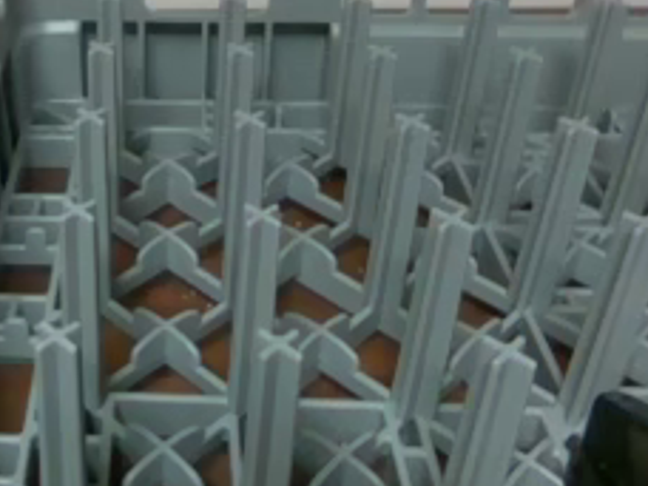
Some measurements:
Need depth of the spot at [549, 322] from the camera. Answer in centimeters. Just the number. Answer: 37
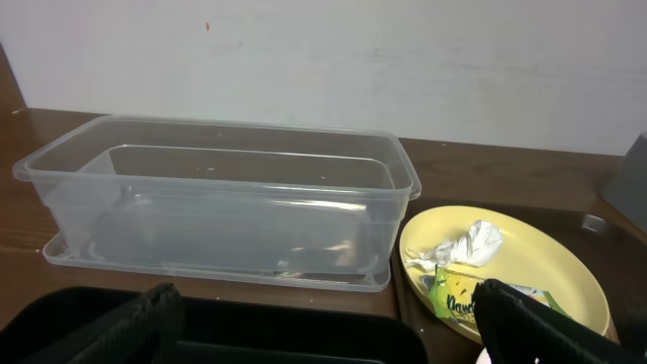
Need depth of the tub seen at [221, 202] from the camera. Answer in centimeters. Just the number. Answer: 26
